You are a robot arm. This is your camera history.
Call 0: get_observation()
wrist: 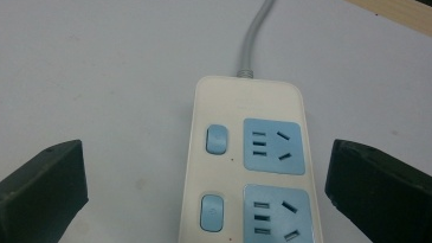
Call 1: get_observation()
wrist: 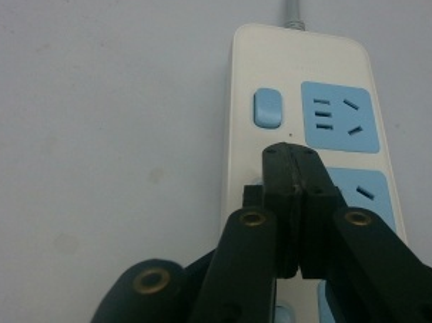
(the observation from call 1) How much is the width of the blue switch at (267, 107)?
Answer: That'd be about 11 millimetres.
